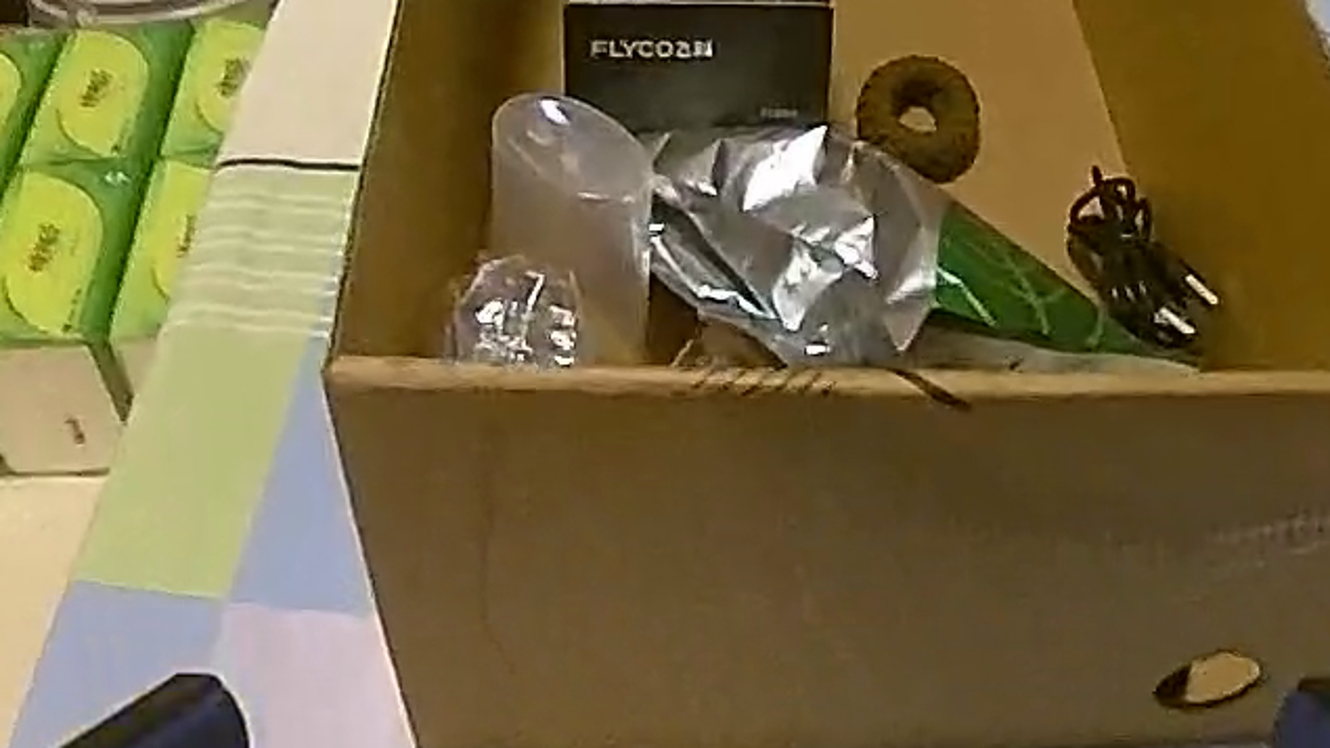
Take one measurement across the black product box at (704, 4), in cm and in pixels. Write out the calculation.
Physical span ~ 7.8 cm
Opposite edges: (564, 4), (830, 4)
Apparent span = 830 - 564 = 266 px
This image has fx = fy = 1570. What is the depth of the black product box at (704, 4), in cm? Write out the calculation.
Distance = focal length * physical span / apparent span = 1570 * 7.8 / 266 = 46.0 cm
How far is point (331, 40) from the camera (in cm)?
55.2
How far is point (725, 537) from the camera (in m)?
0.290
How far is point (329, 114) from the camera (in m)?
0.522
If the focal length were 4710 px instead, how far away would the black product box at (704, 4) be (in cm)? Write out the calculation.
Distance = focal length * physical span / apparent span = 4710 * 7.8 / 266 = 138.1 cm
